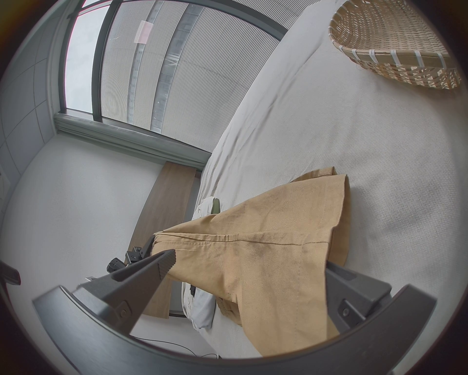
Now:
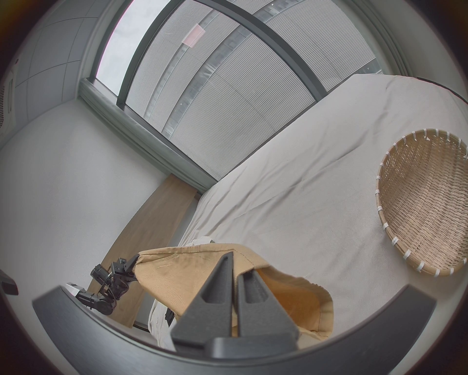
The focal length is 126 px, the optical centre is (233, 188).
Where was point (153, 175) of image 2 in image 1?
[150, 169]
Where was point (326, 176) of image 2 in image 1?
[298, 79]
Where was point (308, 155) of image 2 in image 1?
[279, 77]
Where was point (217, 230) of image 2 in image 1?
[218, 187]
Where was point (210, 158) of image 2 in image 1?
[198, 132]
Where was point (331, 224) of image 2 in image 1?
[314, 107]
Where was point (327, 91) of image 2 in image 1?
[287, 29]
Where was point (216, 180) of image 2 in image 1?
[211, 152]
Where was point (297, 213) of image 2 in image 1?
[280, 121]
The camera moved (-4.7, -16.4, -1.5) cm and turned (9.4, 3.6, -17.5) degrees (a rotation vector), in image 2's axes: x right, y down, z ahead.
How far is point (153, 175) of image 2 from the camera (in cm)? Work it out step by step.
Same point in image 1: (150, 169)
Lens distortion: too large to triangulate
Depth by eye ≈ 133.4 cm
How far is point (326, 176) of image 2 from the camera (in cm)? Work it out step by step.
Same point in image 1: (298, 79)
Lens distortion: too large to triangulate
Depth by eye ≈ 35.1 cm
